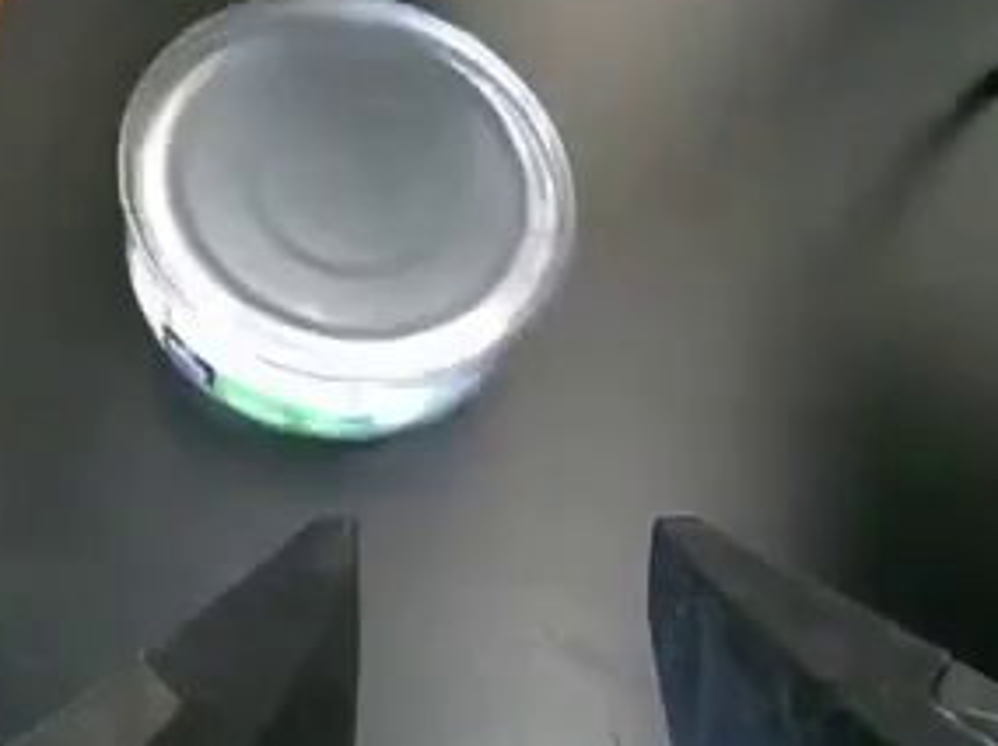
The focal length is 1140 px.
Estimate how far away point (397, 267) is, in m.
0.199
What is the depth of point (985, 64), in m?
0.302
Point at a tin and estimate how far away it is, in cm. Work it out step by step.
Position in the image: (344, 159)
Endpoints: (127, 217), (572, 217)
Apparent size = 572 - 127 = 445 px
Actual size ≈ 8.0 cm
Depth = focal length * actual size / apparent size = 1140 * 8.0 / 445 = 20.5 cm
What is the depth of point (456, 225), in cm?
20.4
